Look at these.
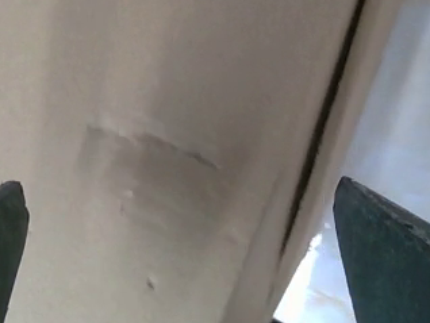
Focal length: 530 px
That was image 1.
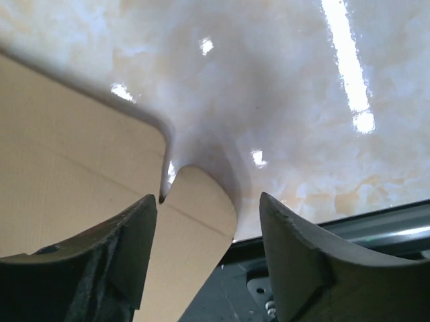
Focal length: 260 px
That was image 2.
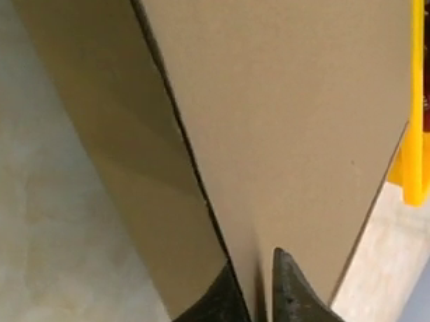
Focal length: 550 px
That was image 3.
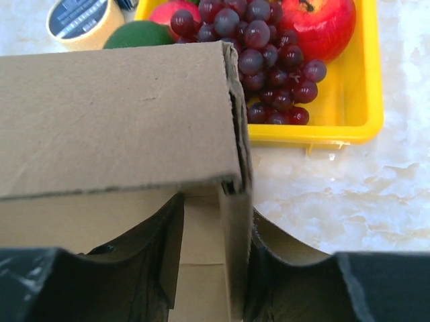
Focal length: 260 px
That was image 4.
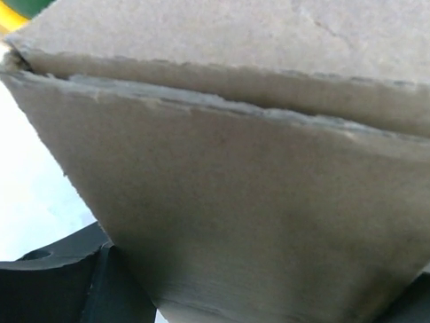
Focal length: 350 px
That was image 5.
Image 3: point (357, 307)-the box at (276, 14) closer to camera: The box at (276, 14)
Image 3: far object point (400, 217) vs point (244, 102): Point (400, 217)
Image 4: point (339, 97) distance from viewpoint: 10.9 in
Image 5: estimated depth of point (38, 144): 11.2 in
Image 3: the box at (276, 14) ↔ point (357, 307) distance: 18.0 in
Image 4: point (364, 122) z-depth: 8.1 in
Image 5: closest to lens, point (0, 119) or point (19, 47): Point (19, 47)
